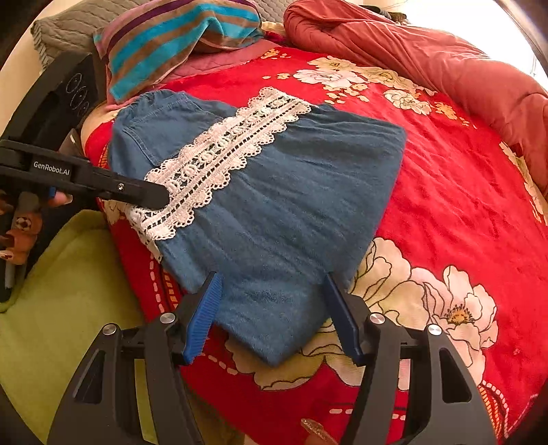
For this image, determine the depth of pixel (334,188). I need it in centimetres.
14.3 centimetres.
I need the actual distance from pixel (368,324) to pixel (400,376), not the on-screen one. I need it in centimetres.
5.3 centimetres.
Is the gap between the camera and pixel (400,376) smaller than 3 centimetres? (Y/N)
N.
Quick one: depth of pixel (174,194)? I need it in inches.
5.9 inches.
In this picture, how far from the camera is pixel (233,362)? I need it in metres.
0.097 metres.
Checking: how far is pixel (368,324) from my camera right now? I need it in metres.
0.070 metres.
